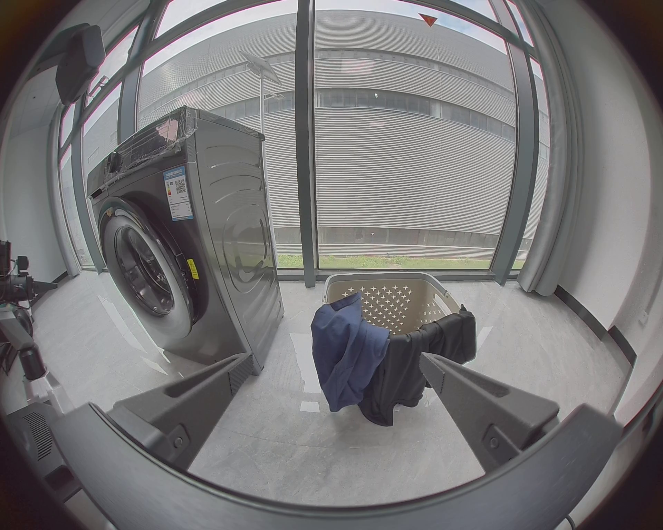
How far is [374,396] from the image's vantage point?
43.6cm

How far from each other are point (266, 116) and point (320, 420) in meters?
1.410

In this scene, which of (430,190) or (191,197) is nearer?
(191,197)

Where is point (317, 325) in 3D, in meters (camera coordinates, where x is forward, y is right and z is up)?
(0.385, -0.032, -0.136)

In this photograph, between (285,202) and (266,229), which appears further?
(285,202)

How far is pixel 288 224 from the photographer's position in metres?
1.100

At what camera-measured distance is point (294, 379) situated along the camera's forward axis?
1.952 ft

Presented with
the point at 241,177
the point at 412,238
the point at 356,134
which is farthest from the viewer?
the point at 412,238

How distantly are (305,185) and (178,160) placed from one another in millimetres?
661

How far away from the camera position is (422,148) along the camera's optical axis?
88.5 cm

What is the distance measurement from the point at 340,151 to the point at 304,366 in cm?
109.4

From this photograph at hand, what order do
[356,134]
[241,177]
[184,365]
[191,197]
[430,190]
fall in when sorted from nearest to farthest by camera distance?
[191,197]
[241,177]
[184,365]
[356,134]
[430,190]

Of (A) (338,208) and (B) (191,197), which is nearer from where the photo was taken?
(B) (191,197)

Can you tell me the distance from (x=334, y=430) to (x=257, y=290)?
52.8 centimetres

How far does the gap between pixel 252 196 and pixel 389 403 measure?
79.0cm

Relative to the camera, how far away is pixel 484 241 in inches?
44.34

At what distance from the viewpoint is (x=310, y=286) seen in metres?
1.141

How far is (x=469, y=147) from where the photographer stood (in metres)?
0.843

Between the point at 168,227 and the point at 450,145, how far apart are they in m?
1.386

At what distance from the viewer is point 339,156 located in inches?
36.82

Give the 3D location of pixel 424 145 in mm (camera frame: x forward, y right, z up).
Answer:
(872, 549, 706)

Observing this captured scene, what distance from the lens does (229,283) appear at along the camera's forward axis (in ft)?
1.427

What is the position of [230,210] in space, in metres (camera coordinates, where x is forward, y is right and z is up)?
(0.427, -0.268, 0.143)
